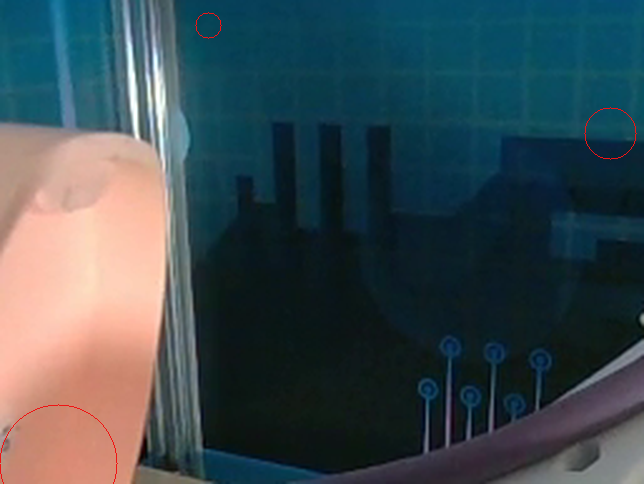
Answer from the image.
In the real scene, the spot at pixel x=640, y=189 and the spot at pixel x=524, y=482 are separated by 56.3 cm, point to point.
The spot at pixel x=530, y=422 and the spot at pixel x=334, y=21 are 64.0 cm apart.
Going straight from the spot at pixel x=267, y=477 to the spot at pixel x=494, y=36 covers 42.8 cm.
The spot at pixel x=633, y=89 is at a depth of 66.8 cm.
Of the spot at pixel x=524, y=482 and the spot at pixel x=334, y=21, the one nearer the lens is the spot at pixel x=524, y=482.
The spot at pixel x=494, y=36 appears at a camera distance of 70.7 cm.
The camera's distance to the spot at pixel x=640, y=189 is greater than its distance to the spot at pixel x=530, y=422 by 52.3 cm.
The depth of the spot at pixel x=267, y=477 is 87.1 cm.
